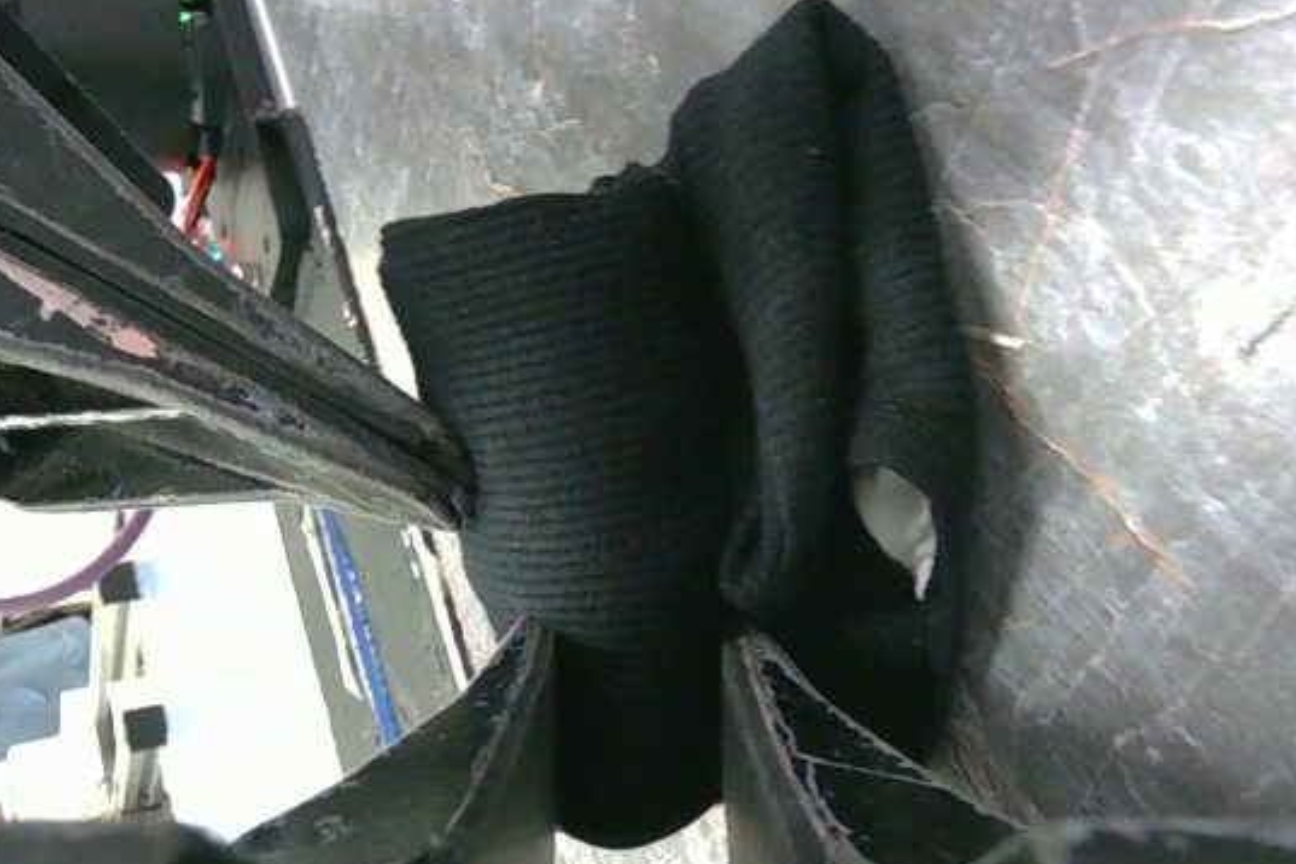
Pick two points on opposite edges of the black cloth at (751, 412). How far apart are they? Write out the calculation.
Actual span ~ 6.2 cm
Opposite edges: (480, 492), (964, 351)
Apparent span = sqrt((964 - 480)**2 + (492 - 351)**2) = 504 px
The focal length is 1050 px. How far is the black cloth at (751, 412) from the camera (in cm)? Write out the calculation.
Depth = focal length * actual span / apparent span = 1050 * 6.2 / 504 = 12.9 cm
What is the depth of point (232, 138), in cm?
34.9
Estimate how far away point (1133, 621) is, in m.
0.107
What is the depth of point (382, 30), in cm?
25.5
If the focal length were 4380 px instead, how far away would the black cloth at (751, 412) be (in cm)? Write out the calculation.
Depth = focal length * actual span / apparent span = 4380 * 6.2 / 504 = 53.9 cm
